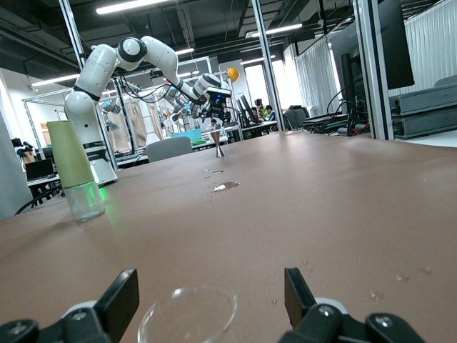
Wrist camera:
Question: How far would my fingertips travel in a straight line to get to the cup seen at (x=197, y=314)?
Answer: Distance is 0.086 m.

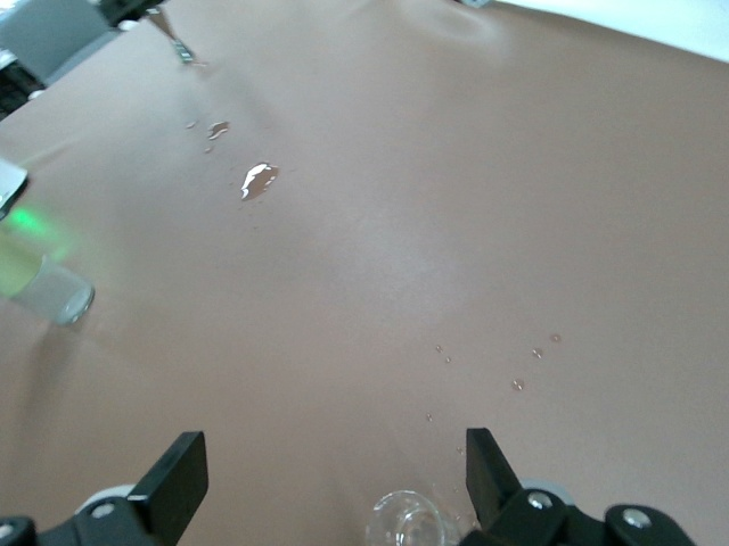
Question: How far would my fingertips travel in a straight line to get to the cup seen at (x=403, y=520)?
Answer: Distance is 0.203 m.

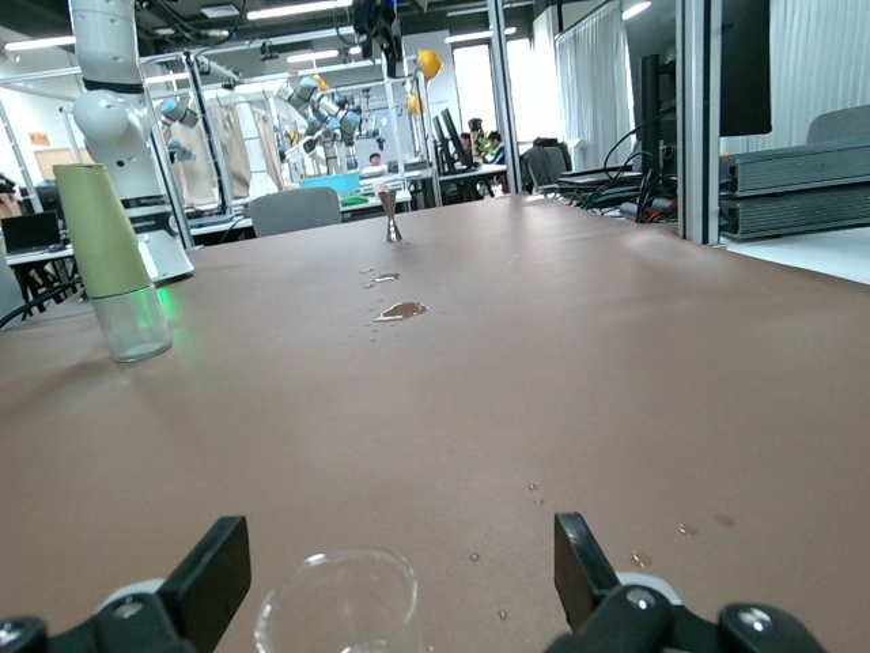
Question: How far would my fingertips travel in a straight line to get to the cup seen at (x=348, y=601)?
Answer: Distance is 0.101 m.

